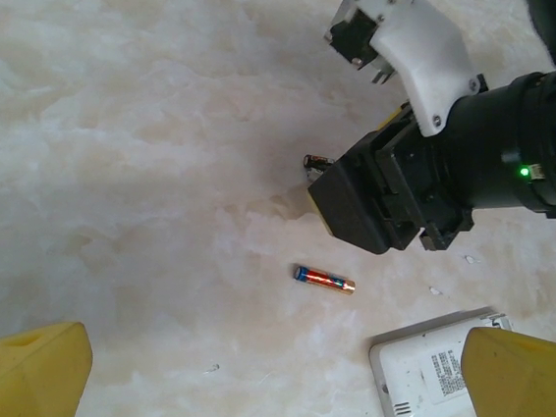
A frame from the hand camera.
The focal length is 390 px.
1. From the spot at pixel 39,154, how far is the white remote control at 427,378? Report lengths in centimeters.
28.7 centimeters
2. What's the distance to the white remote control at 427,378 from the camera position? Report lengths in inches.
10.0 inches
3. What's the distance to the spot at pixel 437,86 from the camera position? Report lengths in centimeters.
17.8 centimeters
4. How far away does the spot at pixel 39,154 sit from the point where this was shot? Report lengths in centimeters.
23.7 centimeters
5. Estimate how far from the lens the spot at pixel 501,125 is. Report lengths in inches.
6.3 inches
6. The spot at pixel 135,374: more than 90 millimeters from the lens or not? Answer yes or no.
yes
